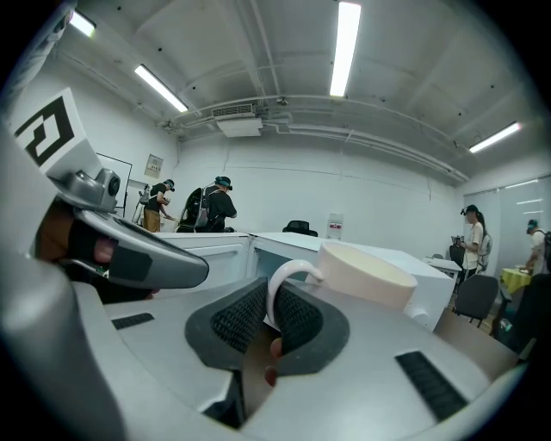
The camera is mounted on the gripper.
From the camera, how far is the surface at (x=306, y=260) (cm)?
25.2 centimeters
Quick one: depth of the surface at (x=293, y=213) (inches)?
98.5 inches
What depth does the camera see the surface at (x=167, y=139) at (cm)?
274.6 centimeters
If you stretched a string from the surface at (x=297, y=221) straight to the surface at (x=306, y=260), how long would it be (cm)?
154.0 centimeters
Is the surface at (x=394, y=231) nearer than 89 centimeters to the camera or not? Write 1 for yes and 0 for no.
0
